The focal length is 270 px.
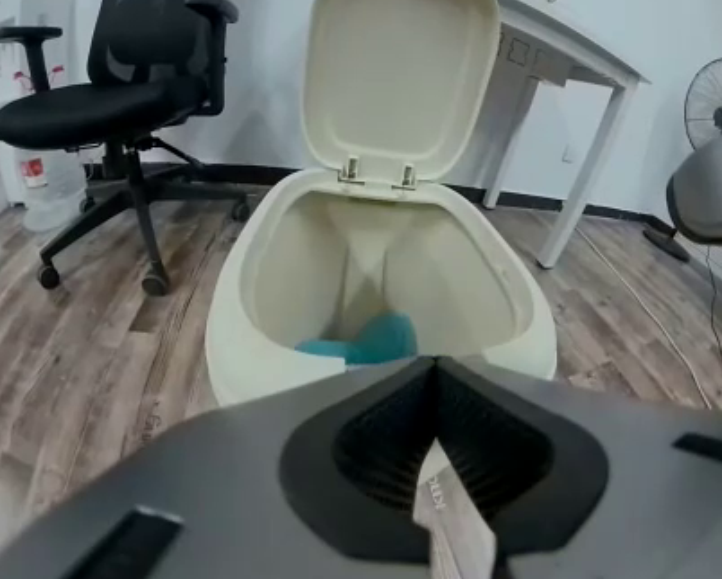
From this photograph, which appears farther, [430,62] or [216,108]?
[216,108]

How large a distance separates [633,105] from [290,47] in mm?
1848

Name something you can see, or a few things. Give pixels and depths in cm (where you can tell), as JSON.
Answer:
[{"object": "white table", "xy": [579, 58], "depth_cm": 35.2}, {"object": "open bin", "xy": [248, 310]}, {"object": "black office chair", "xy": [117, 94]}]

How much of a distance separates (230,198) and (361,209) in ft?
2.326

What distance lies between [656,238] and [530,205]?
1078 millimetres

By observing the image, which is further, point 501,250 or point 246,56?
point 246,56

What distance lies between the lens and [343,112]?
24.5 cm

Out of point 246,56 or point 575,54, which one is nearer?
point 575,54

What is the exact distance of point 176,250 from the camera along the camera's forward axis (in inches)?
29.74

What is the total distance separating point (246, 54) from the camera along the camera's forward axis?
2.459 ft

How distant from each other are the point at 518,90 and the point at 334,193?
45.53 inches

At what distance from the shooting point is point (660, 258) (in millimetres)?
1020

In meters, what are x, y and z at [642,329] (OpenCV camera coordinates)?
(0.930, 0.202, 0.635)

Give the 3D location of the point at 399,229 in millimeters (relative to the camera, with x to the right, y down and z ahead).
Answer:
(49, -78, 347)

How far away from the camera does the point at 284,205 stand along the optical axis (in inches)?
9.38

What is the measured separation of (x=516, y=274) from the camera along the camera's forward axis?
19.1 cm

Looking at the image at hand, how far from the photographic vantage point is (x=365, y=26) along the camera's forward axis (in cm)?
18.0

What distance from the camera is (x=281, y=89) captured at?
847 mm
